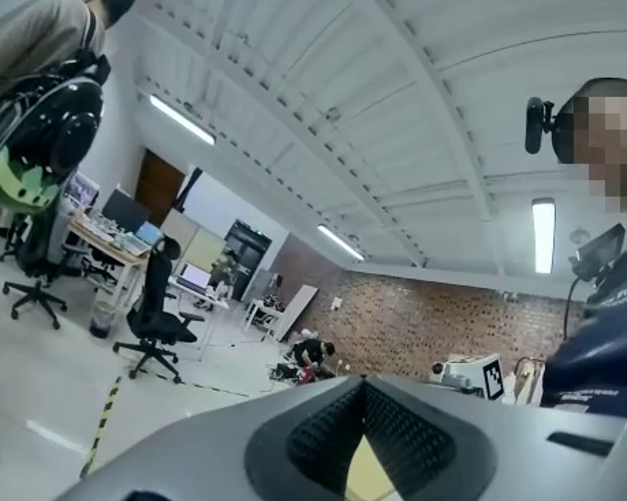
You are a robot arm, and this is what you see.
Q1. What's the difference between how far the point at <484, 191> is and how far the point at <458, 113> is from the camera?
A1. 0.31m

Q2. Depth to the point at <496, 239>, please.
A2. 1.89m

Q3. What distance separates the point at <211, 113> from the point at <458, 113>?
A3. 3.46m

